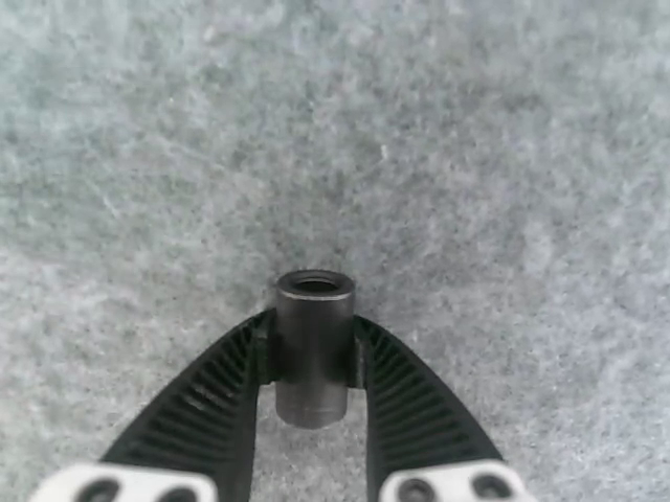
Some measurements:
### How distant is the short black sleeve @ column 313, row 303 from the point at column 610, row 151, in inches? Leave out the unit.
3.3

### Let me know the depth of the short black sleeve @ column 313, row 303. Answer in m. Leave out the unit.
0.106

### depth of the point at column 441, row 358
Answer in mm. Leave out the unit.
131

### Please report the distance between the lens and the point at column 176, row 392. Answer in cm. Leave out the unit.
9.3

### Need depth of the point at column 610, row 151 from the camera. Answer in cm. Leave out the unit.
11.9

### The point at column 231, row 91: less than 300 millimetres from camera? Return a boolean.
true

